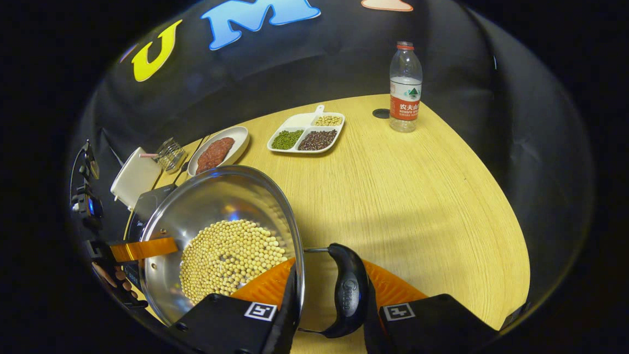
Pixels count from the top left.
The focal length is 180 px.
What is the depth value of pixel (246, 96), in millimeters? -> Approx. 514mm
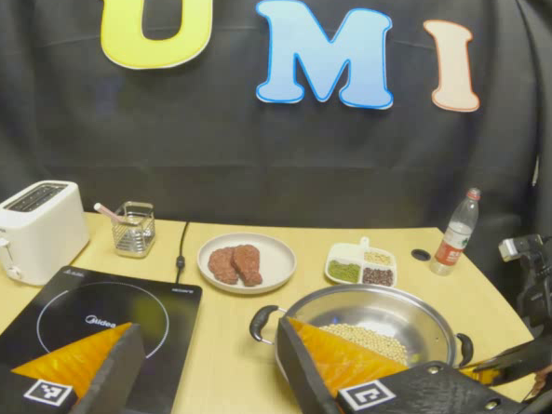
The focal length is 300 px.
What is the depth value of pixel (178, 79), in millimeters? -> Approx. 653mm
